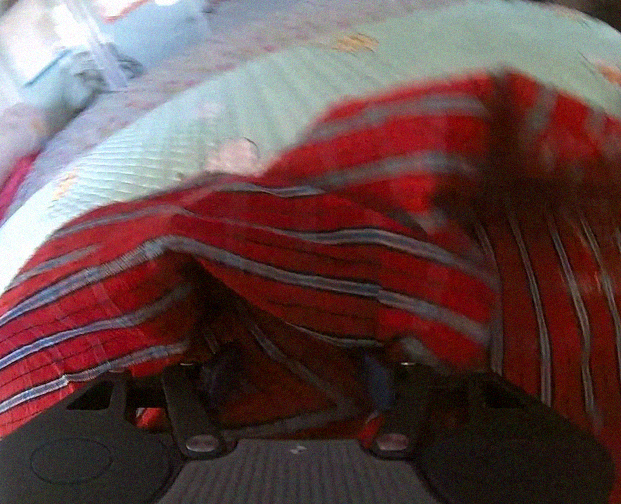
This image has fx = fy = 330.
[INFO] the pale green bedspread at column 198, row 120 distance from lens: 38.5 cm
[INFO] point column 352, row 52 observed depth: 40.8 cm
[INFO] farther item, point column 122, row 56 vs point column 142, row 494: Point column 122, row 56
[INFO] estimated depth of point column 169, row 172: 31.0 cm
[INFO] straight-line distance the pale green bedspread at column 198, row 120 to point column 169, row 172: 11.8 cm
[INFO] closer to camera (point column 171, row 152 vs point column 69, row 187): Point column 171, row 152
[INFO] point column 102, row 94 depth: 160.4 cm
